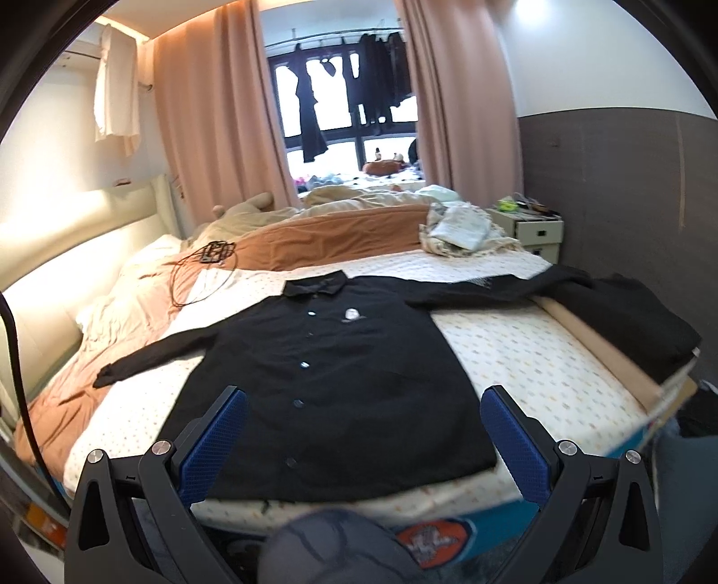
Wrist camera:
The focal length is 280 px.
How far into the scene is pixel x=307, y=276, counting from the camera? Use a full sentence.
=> The range from the camera to pixel x=307, y=276 is 925 millimetres.
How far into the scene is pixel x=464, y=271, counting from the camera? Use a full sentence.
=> The range from the camera to pixel x=464, y=271 is 770 millimetres.
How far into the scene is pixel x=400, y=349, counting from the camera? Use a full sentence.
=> The range from the camera to pixel x=400, y=349 is 475 millimetres.
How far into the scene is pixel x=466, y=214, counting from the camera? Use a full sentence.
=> The range from the camera to pixel x=466, y=214 is 1025 millimetres.
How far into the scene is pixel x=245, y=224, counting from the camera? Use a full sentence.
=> The range from the camera to pixel x=245, y=224 is 1309 millimetres.
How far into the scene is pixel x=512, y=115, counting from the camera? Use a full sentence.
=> The range from the camera to pixel x=512, y=115 is 1473 millimetres.
